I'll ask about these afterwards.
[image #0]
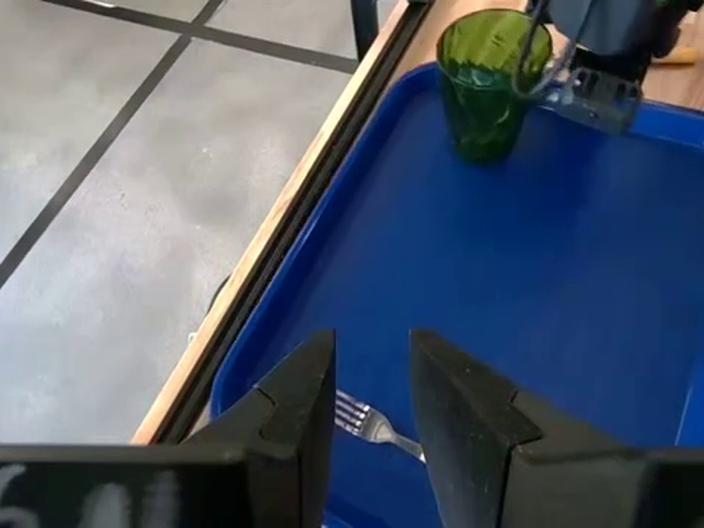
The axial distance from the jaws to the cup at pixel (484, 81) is 353 millimetres.
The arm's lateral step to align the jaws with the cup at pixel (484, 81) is 122 millimetres to the right.
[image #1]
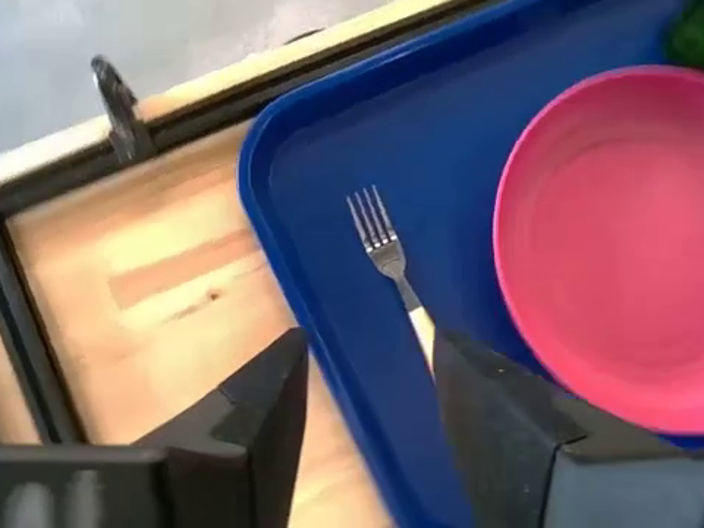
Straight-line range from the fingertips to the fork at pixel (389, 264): 235 millimetres.
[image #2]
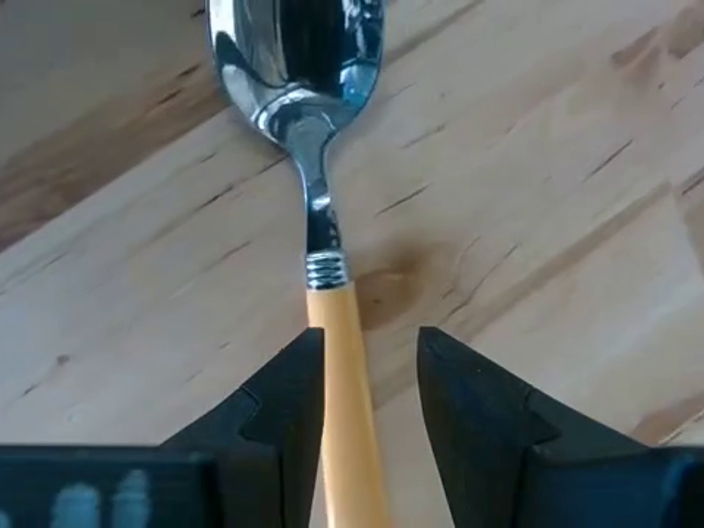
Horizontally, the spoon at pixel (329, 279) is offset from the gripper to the left.
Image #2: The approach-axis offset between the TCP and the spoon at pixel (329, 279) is 23 millimetres.
